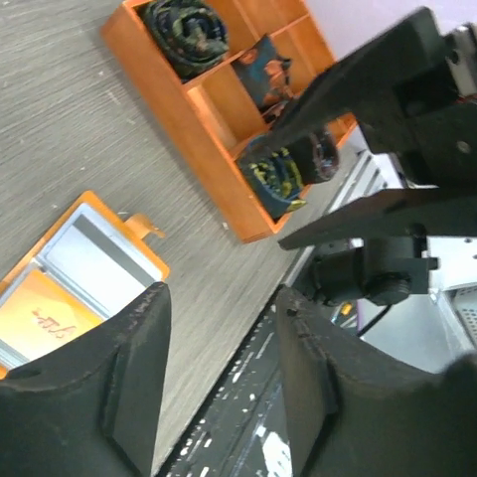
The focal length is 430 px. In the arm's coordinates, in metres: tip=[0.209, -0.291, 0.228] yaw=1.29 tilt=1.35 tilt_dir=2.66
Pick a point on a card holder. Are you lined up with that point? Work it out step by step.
Card holder: pixel (89, 267)
Where the gripper would land if it went straight down: (18, 357)
Offset right in the picture ≈ 0.037 m
Offset up in the picture ≈ 0.070 m
Picture right, in the arm's axes = (cos(yaw), sin(yaw)) = (cos(1.29), sin(1.29)) = (0.277, 0.961)
Picture up, in the arm's axes = (-sin(yaw), cos(yaw)) = (-0.961, 0.277)
Move = offset right * picture right + offset up * picture up = 0.037 * (0.277, 0.961) + 0.070 * (-0.961, 0.277) = (-0.057, 0.055) m
Target = tip + move = (0.209, -0.291) + (-0.057, 0.055) = (0.152, -0.236) m
Distance to move = sqrt((-0.057)^2 + 0.055^2) = 0.079 m
Lined up (within 0.02 m)? 0.079 >= 0.02, so no
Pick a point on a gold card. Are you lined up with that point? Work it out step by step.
Gold card: pixel (43, 317)
Where the gripper would land if it went straight down: (18, 357)
Offset right in the picture ≈ 0.006 m
Offset up in the picture ≈ 0.026 m
Picture right, in the arm's axes = (cos(yaw), sin(yaw)) = (cos(1.29), sin(1.29)) = (0.277, 0.961)
Picture up, in the arm's axes = (-sin(yaw), cos(yaw)) = (-0.961, 0.277)
Move = offset right * picture right + offset up * picture up = 0.006 * (0.277, 0.961) + 0.026 * (-0.961, 0.277) = (-0.023, 0.013) m
Target = tip + move = (0.209, -0.291) + (-0.023, 0.013) = (0.186, -0.278) m
Distance to move = sqrt((-0.023)^2 + 0.013^2) = 0.026 m
Lined up (within 0.02 m)? 0.026 >= 0.02, so no
